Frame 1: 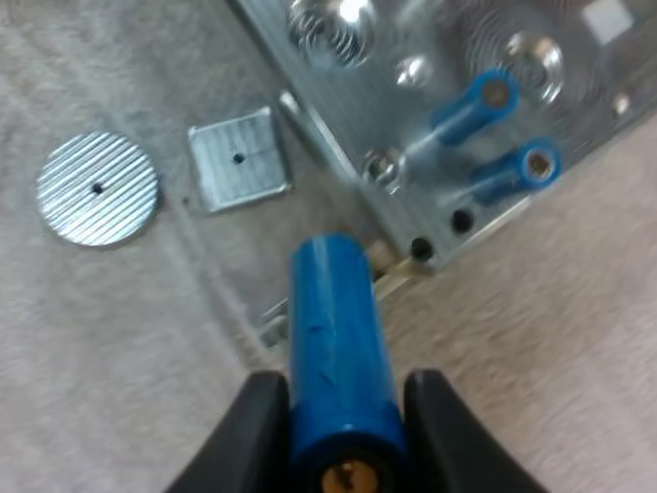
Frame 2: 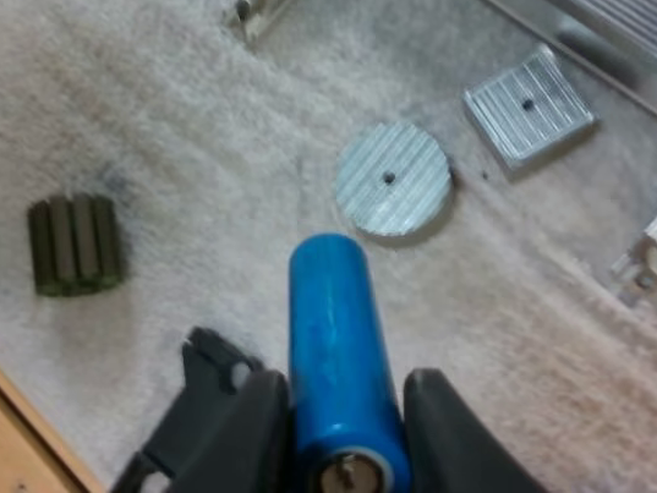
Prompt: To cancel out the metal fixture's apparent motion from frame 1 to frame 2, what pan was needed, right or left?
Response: right

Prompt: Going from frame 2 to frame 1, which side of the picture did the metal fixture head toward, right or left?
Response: left

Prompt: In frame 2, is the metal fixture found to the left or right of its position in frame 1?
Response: right

